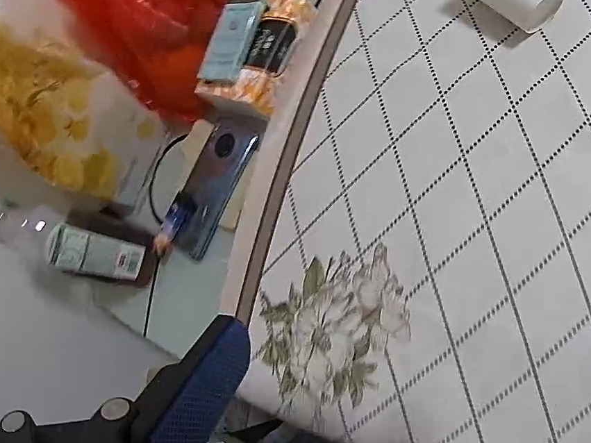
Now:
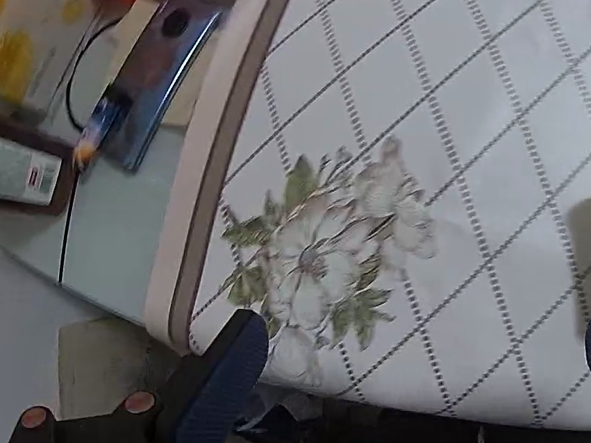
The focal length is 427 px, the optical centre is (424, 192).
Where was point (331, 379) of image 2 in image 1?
[331, 427]
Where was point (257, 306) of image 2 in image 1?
[282, 368]
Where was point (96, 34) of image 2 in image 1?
[169, 146]
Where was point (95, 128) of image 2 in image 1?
[169, 226]
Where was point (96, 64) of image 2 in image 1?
[170, 171]
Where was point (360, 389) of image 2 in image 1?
[352, 438]
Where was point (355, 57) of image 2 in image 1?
[355, 176]
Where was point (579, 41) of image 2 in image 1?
[549, 143]
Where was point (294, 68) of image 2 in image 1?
[310, 185]
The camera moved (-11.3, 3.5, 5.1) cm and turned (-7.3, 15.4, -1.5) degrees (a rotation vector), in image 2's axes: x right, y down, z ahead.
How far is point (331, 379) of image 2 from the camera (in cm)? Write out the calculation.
Match in image 1: (331, 427)
Lens distortion: too large to triangulate
Depth by eye ≈ 27.1 cm
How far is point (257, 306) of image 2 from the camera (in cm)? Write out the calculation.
Match in image 1: (282, 368)
Lens distortion: too large to triangulate
Depth by eye ≈ 27.9 cm
